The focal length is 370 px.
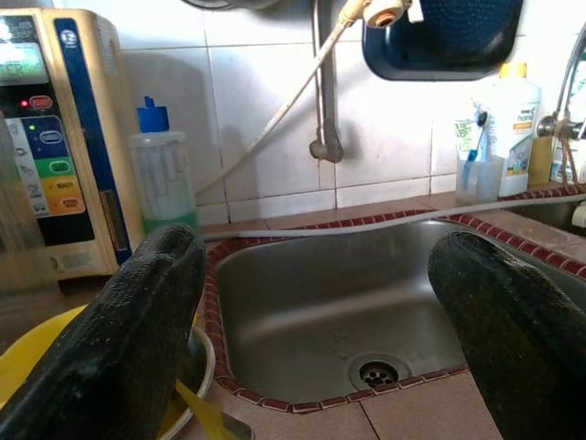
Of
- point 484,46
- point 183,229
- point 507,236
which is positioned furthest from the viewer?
point 484,46

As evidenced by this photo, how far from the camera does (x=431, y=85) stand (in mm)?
646

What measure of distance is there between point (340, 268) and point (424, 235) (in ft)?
0.50

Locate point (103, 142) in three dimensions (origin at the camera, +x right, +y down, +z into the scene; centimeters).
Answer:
(-19.4, -7.8, 36.9)

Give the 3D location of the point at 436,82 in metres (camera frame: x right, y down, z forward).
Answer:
(0.250, -0.242, 0.647)

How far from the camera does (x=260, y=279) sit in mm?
558

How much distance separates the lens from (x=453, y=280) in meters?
0.09

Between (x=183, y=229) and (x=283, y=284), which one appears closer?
(x=183, y=229)

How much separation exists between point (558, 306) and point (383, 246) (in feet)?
1.81

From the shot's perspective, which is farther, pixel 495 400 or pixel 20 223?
pixel 20 223

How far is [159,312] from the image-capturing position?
0.07m

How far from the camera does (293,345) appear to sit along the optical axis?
557 millimetres

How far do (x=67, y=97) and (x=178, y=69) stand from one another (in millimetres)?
218

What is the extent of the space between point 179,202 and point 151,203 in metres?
0.03

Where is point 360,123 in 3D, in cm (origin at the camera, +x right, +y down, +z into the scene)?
(11.1, -16.6, 63.2)

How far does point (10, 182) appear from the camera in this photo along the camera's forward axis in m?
0.30

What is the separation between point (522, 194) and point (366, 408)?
58.7cm

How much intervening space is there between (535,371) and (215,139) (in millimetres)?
560

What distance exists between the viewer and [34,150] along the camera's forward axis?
0.36 meters

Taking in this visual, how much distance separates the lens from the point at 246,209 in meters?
0.62

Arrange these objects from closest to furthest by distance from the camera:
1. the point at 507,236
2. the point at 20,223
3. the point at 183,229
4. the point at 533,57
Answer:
the point at 183,229, the point at 20,223, the point at 507,236, the point at 533,57

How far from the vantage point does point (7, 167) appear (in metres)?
0.30
